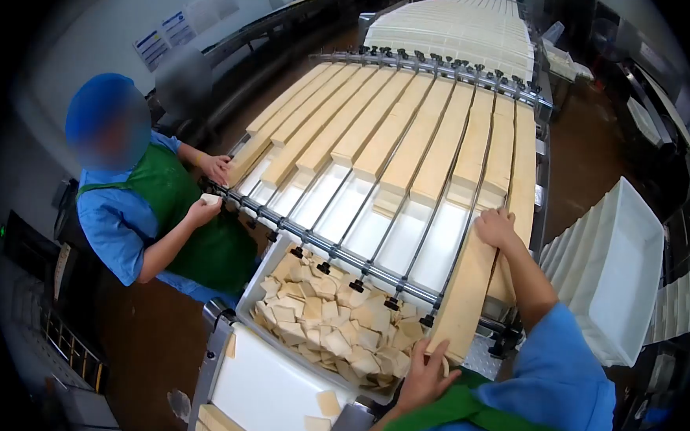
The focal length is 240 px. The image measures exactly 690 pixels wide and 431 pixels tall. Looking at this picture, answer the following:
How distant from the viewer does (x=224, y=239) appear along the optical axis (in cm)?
87.8

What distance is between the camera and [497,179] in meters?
0.572

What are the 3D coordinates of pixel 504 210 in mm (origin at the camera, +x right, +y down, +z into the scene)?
(398, -14, 511)

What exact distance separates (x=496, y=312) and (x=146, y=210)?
988 millimetres

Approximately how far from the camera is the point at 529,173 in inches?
21.58

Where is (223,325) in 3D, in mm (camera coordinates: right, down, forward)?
(-383, 342, 631)

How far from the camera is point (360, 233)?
648 mm

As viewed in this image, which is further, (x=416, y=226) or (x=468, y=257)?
(x=416, y=226)

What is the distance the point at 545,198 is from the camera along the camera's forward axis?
54.6 cm

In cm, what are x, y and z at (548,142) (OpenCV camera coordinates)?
(74.4, -27.4, 62.1)

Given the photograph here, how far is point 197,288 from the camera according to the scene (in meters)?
0.832

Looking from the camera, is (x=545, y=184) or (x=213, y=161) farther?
(x=213, y=161)

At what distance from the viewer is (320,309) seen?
2.543 feet

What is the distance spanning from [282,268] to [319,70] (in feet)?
3.161

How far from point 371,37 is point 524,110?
116.0cm

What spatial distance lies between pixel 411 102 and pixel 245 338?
3.146ft

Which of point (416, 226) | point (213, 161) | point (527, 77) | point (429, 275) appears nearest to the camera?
point (429, 275)

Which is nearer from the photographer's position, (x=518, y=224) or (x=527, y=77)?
(x=518, y=224)

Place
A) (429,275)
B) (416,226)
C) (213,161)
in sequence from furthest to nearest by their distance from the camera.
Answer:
(213,161)
(416,226)
(429,275)

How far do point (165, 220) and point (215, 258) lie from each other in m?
0.311

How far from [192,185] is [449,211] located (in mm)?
877

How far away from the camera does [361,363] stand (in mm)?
662

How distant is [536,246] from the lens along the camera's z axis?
50.7cm
